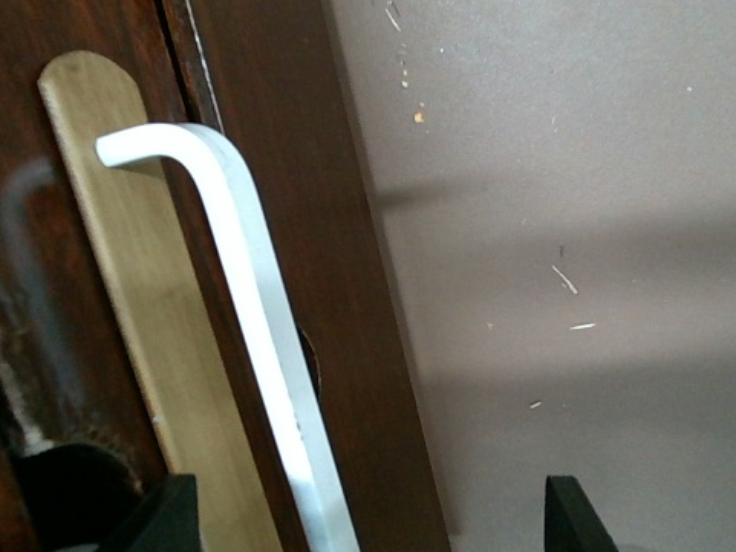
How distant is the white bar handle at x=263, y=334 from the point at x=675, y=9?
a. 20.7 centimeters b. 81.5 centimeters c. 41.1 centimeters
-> a
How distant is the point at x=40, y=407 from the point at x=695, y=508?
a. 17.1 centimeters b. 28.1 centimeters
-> b
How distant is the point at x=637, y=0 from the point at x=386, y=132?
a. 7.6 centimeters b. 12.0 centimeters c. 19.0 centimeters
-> b
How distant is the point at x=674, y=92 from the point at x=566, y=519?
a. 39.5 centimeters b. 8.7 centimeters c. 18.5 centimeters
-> c
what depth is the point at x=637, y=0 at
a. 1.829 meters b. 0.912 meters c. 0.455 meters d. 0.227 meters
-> d
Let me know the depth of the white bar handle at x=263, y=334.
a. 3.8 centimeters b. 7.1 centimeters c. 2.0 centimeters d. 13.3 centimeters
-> d
